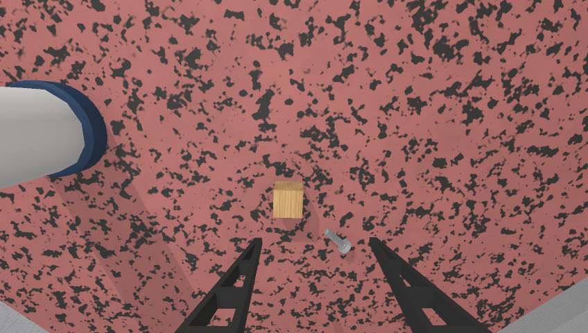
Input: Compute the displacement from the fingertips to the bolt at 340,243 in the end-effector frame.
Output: Right 37 mm, down 60 mm and forward 91 mm.
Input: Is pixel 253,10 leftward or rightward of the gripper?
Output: Left.
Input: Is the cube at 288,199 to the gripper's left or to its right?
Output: Left.
